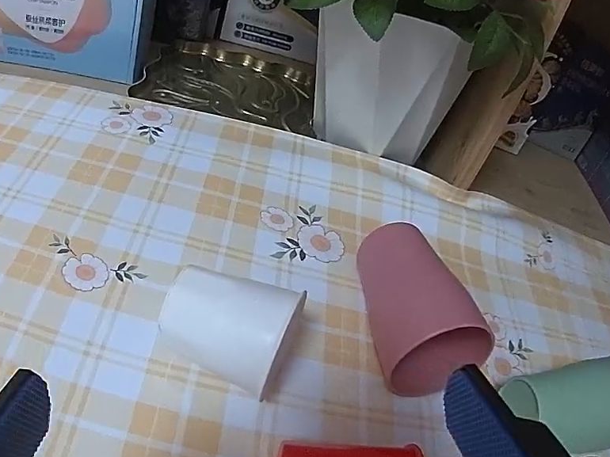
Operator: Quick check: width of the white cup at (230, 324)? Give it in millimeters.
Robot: Approximately 68 mm
